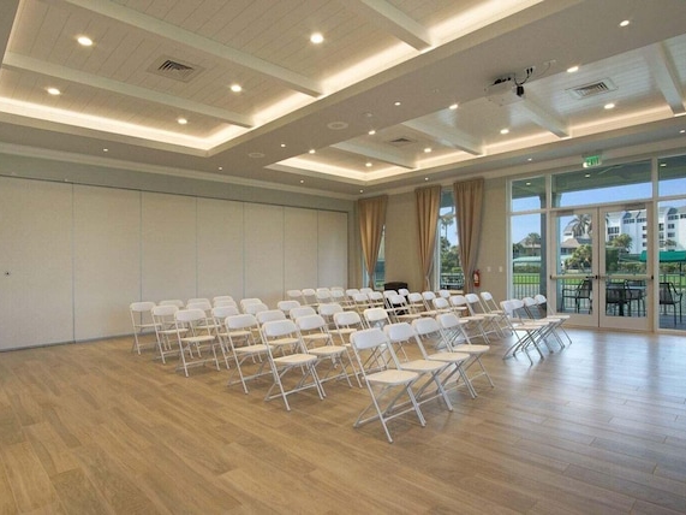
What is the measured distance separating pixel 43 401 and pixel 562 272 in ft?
28.4

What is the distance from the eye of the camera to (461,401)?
158 inches

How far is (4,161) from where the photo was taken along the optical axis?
20.8 ft

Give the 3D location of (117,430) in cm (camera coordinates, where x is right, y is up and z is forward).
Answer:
(-185, -141, 337)

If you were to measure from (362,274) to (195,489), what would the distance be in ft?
30.6

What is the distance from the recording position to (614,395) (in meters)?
4.08

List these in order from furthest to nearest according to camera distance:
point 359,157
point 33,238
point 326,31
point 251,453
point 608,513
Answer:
point 359,157, point 33,238, point 326,31, point 251,453, point 608,513

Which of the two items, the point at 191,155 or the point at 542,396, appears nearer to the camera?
the point at 542,396

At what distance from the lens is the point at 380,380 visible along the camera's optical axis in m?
3.22

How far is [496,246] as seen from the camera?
9.06 m

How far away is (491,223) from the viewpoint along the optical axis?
29.9 ft

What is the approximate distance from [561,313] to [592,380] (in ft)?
13.7

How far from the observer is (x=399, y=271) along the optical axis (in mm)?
10977

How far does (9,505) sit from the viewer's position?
232 cm

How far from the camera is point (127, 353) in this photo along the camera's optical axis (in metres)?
6.31

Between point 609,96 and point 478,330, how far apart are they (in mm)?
4358

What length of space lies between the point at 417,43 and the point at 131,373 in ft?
16.3

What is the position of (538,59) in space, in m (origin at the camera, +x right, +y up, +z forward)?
(1.85, 1.86, 3.93)

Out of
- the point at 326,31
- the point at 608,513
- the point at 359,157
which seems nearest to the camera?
the point at 608,513

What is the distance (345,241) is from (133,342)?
20.3 ft

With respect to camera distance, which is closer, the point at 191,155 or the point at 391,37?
the point at 391,37

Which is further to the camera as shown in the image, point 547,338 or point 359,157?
point 359,157

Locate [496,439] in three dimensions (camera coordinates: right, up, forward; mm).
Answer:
(1153, -1365, 3121)
